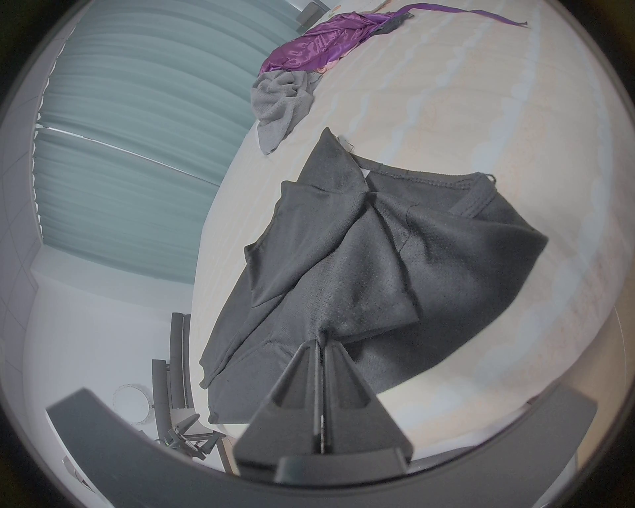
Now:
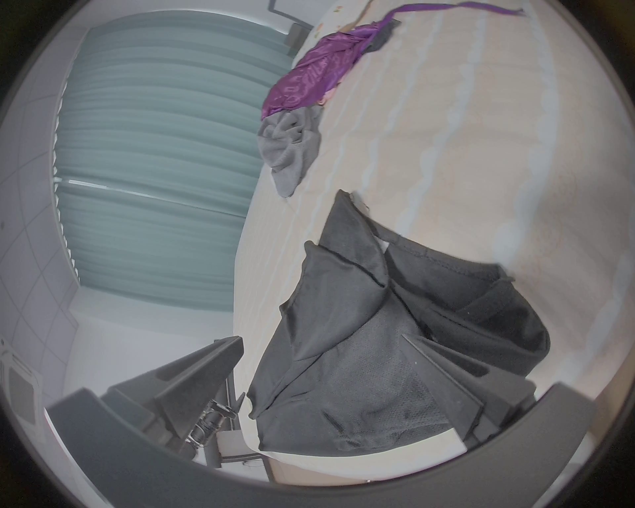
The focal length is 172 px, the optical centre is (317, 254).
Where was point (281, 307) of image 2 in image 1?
[246, 248]
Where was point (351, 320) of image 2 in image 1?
[322, 241]
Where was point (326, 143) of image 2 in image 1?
[318, 101]
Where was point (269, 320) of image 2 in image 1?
[231, 275]
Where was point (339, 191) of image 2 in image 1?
[326, 129]
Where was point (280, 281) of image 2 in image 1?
[248, 233]
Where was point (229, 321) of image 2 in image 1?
[191, 290]
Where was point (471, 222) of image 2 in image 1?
[450, 146]
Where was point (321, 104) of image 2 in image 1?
[321, 73]
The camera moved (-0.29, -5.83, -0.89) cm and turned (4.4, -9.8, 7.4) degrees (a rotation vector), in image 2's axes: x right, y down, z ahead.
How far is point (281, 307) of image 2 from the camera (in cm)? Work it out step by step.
In image 1: (246, 248)
Lens distortion: small
Corrected for the turn = (246, 248) rotated by (-4.4, 9.8, -7.4) degrees = (279, 268)
Shift in y = 268 − 307 = -39 px
Pixels from centre = 268 − 254 = 14 px
Depth = (focal length × move down − pixels from centre × move ahead) / shift = (172 × (-5.83) − 14 × (-0.89)) / (-39) = (-1002.76 − (-12.46)) / (-39) = -990.3 / (-39) = 25.4 cm
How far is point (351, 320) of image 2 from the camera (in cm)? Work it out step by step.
In image 1: (322, 241)
Lens distortion: small
Corrected for the turn = (322, 241) rotated by (-4.4, 9.8, -7.4) degrees = (351, 252)
Shift in y = 252 − 320 = -68 px
Pixels from centre = 252 − 254 = -2 px
Depth = (focal length × move down − pixels from centre × move ahead) / shift = (172 × (-5.83) − (-2) × (-0.89)) / (-68) = (-1002.76 − 1.78) / (-68) = -1004.54 / (-68) = 14.8 cm
